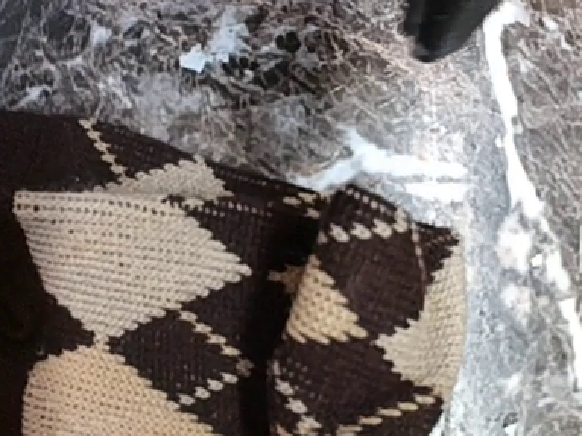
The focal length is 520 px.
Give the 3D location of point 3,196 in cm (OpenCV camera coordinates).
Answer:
(-5.4, -0.4, 8.8)

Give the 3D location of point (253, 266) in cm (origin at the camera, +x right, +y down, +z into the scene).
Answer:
(-0.7, 0.9, 9.8)

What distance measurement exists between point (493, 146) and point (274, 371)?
0.255ft

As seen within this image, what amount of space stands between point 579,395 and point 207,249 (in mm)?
99

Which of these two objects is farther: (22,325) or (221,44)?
(221,44)

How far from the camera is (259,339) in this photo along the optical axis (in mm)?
97

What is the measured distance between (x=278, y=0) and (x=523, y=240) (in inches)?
3.32

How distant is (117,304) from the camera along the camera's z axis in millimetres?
94

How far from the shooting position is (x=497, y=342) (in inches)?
4.48

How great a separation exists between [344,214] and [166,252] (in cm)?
3.4

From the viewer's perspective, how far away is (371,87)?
0.120 m

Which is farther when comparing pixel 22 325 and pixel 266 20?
pixel 266 20

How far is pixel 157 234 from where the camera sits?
94 mm

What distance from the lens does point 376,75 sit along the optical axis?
0.397 feet

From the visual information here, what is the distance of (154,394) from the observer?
93 mm

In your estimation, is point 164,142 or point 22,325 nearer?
point 22,325

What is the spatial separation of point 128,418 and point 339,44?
0.095m

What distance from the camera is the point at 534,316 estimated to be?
0.380 feet

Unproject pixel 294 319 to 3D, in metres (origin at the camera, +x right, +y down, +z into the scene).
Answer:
(0.000, 0.016, 0.083)

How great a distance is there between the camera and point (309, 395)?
0.081m

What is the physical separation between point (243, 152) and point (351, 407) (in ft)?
0.197
